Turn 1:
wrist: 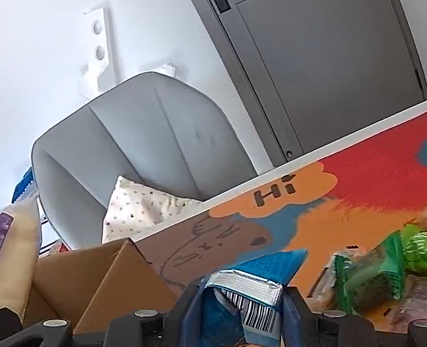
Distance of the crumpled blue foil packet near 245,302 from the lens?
~0.12 m.

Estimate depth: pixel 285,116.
~1.95 m.

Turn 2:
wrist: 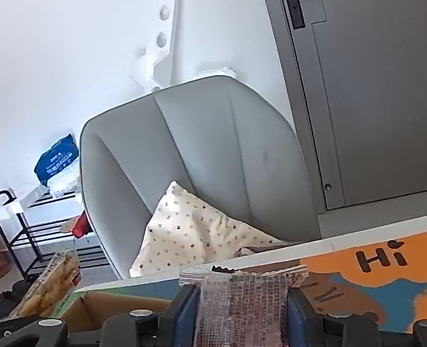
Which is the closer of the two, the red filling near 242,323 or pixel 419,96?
The red filling near 242,323.

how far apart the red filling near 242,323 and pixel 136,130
~0.78 m.

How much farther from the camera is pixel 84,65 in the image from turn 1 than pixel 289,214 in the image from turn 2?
0.98 m.

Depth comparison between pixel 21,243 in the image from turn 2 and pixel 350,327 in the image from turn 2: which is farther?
Pixel 21,243 in the image from turn 2.

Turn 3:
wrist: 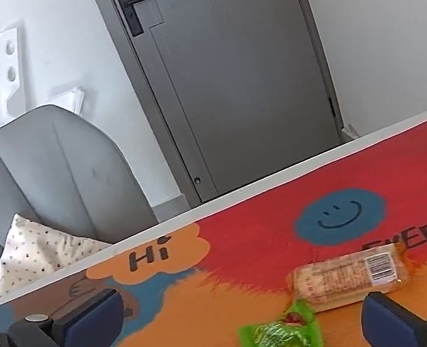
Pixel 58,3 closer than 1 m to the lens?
No.

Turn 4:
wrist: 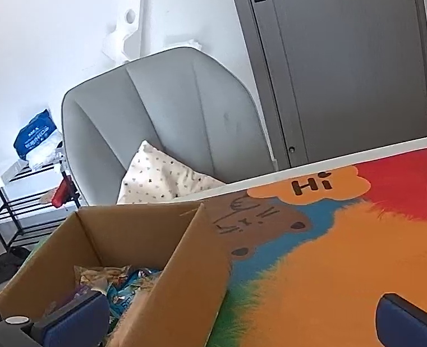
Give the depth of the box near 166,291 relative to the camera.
~0.28 m.

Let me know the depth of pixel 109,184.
~0.91 m.

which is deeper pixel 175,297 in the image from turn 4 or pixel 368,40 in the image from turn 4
Pixel 368,40 in the image from turn 4.

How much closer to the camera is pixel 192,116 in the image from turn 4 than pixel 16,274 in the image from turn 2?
1.22 m.

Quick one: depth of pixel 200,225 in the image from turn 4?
~0.34 m.

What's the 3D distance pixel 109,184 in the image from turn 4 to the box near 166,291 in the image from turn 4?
~0.65 m.

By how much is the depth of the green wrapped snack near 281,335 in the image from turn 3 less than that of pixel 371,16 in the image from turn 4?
1.49 m.

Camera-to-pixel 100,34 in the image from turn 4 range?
~1.89 m.

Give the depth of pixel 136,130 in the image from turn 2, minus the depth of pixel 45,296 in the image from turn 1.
0.48 m.

